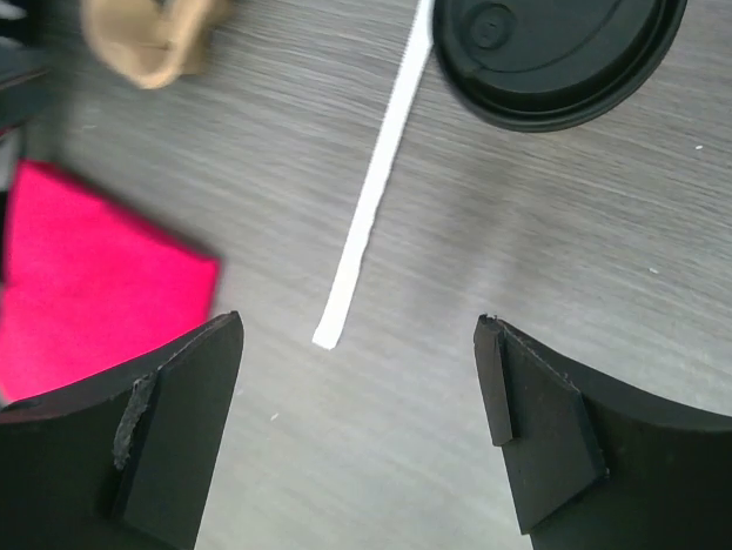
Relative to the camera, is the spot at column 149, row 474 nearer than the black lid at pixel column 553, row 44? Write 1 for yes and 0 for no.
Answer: 1
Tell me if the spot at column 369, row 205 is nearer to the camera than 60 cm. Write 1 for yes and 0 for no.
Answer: 1
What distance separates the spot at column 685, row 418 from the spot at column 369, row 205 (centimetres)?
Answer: Approx. 24.2 cm
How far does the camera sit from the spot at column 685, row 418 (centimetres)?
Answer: Approx. 6.7 cm
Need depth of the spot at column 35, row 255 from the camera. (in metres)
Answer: Approx. 0.395 m
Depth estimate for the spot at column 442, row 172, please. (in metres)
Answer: Approx. 0.276 m
